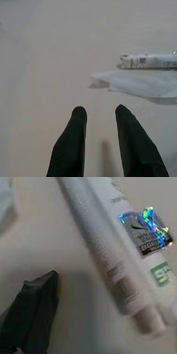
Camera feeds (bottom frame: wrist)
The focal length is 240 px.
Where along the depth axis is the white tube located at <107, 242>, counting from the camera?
Roughly 104mm from the viewpoint.

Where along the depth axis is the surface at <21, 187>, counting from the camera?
Roughly 114mm from the viewpoint.

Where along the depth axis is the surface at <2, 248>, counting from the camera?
Roughly 105mm from the viewpoint.

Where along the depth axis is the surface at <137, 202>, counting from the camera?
Roughly 116mm from the viewpoint.

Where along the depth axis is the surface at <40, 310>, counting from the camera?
Roughly 81mm from the viewpoint.

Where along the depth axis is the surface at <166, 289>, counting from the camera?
Roughly 96mm from the viewpoint.

